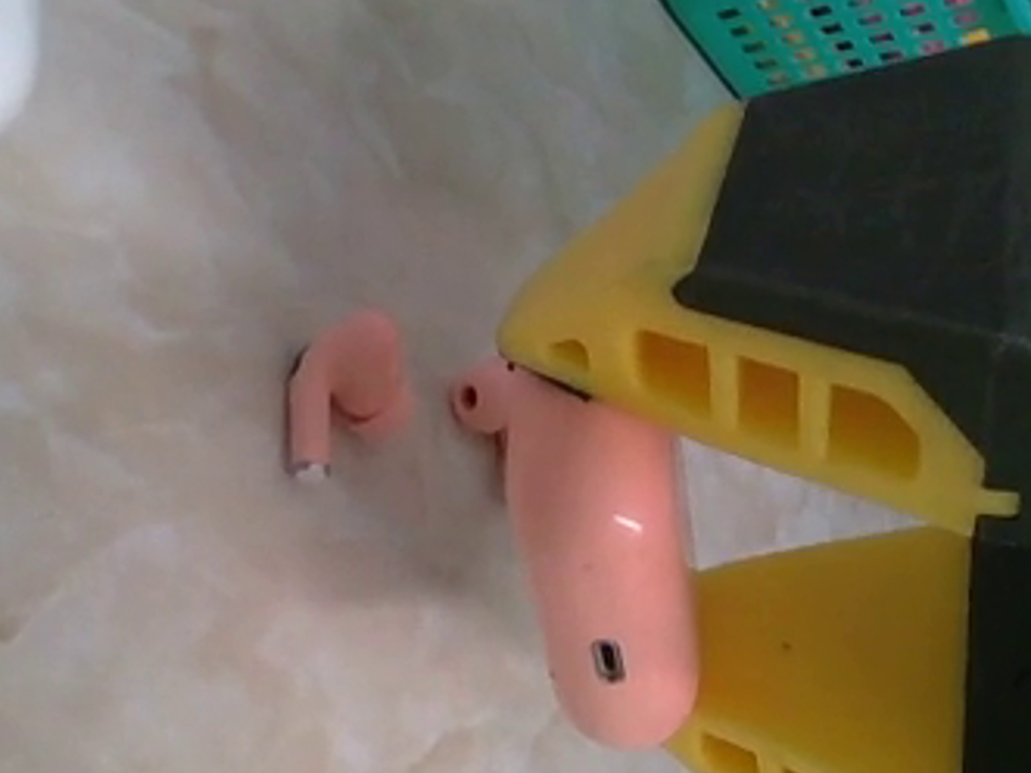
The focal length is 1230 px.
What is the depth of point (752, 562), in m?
0.201
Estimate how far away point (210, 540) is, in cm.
17.9
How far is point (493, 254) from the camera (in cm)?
27.4
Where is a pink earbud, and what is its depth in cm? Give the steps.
Location: (353, 384)
Edge pixels: (289, 425), (400, 356)
Span in the image = √((400 − 289)² + (425 − 356)²) = 131 px
Real span ≈ 2.3 cm
Distance = focal length × real span ÷ span in the image = 1230 × 2.3 ÷ 131 = 21.6 cm
